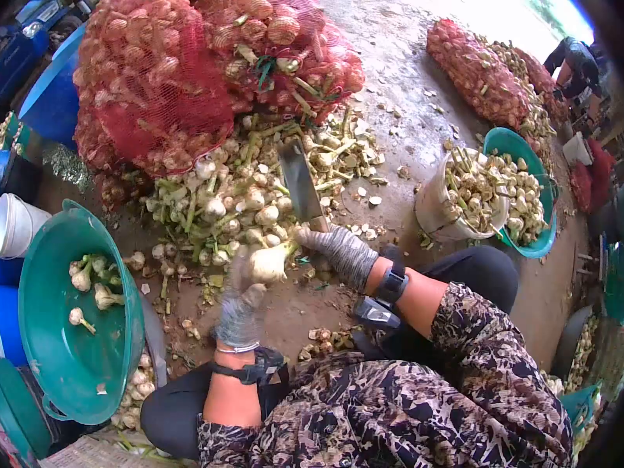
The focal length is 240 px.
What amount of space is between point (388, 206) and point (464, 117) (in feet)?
2.208

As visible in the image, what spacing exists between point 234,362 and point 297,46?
1.955 ft

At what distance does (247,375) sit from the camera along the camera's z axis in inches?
12.17

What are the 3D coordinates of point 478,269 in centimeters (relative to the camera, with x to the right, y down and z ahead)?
(29.7, 6.1, 34.8)

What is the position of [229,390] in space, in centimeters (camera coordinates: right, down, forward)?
(-12.0, 23.9, 29.2)

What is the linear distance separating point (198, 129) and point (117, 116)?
219 mm

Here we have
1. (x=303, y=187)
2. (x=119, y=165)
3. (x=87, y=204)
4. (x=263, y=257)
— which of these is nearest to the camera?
(x=263, y=257)

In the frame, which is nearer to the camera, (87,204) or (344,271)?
(344,271)

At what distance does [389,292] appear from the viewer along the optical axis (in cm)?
30.8

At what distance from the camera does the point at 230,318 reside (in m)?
0.309

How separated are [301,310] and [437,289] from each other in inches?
19.20

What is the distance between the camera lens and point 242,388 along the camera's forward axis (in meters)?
0.299

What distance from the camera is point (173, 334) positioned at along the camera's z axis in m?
0.660

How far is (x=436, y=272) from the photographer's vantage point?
403 mm

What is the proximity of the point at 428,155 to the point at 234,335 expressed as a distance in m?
0.882

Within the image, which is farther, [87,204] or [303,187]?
[87,204]

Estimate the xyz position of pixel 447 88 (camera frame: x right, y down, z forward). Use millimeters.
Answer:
(694, -722, 890)

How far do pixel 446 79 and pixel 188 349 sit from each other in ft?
5.369

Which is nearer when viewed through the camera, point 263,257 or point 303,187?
point 263,257

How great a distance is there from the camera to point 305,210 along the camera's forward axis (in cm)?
37.6

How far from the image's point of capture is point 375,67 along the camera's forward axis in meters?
0.909

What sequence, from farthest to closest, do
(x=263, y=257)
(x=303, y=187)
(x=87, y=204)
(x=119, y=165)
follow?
(x=87, y=204) > (x=119, y=165) > (x=303, y=187) > (x=263, y=257)

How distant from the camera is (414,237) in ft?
2.524
